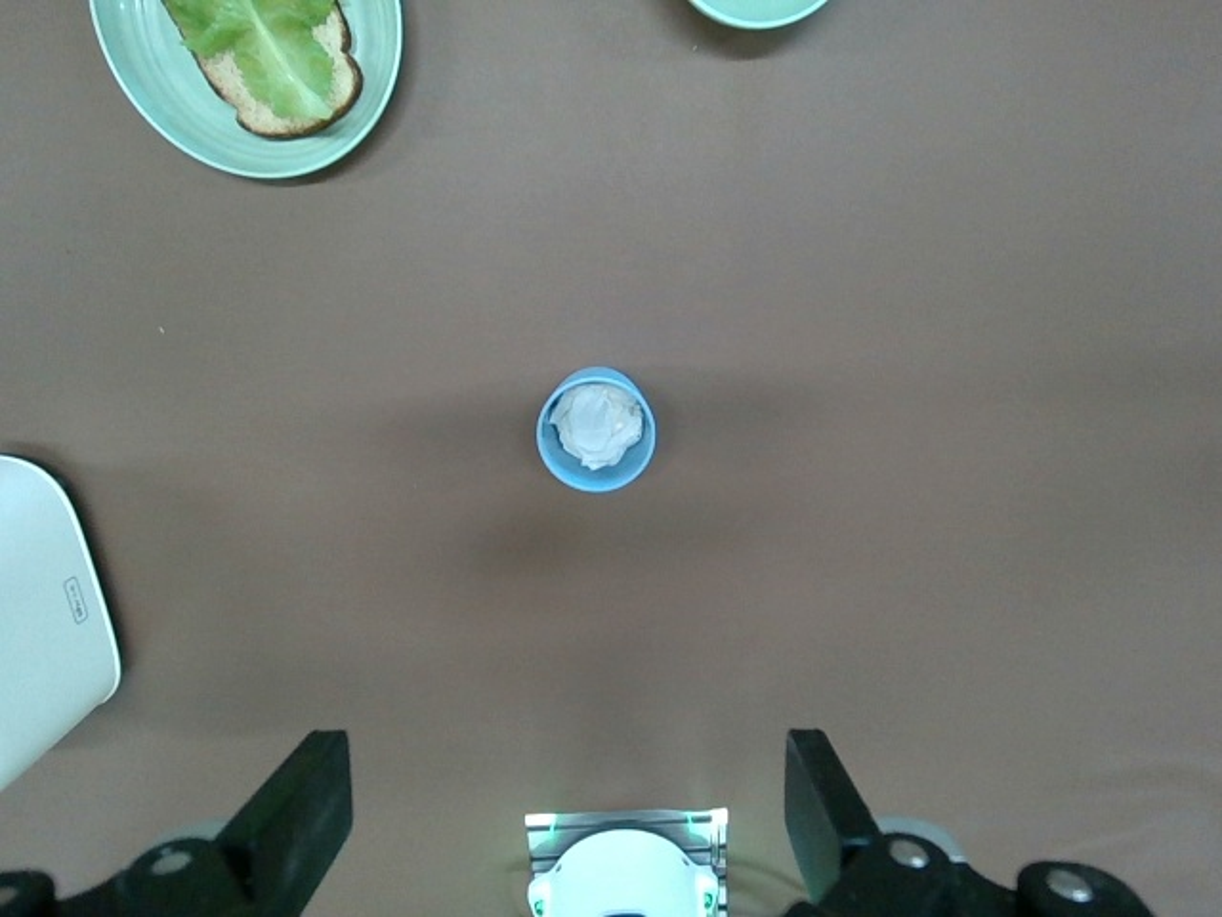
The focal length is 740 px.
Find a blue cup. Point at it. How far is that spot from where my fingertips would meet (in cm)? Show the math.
Where the fingertips would meet: at (570, 746), depth ~ 16.4 cm
Blue cup: at (566, 467), depth ~ 52.6 cm
Ahead = object depth - fingertip depth = 52.6 - 16.4 = 36.2 cm
Right of the fingertips ~ -2.6 cm
Down from the fingertips ~ -6.2 cm
Straight-line distance = sqrt(ahead**2 + right**2 + down**2) = sqrt(36.2**2 + (-2.6)**2 + (-6.2)**2) = 36.8 cm
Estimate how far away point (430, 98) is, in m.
0.521
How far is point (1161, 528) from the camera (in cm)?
63.6
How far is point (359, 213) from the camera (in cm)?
54.3
